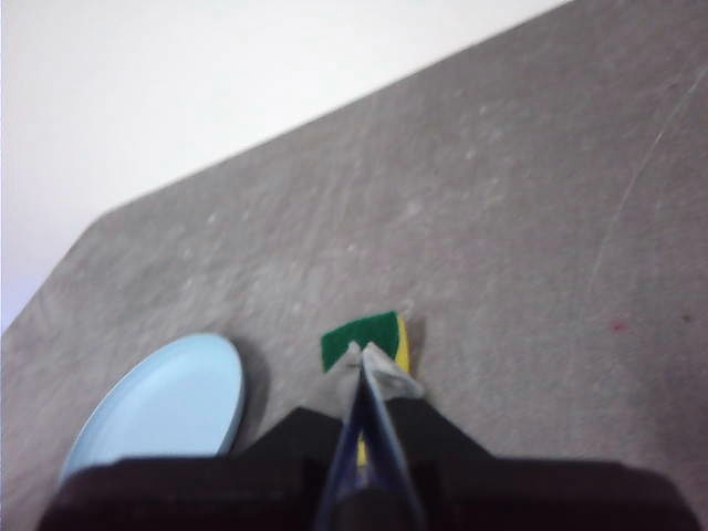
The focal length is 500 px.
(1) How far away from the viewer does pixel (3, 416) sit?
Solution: ~65.1 cm
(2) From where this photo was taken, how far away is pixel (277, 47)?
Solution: ~74.5 cm
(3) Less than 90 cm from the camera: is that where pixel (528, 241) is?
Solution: yes
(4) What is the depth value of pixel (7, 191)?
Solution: ~101.8 cm
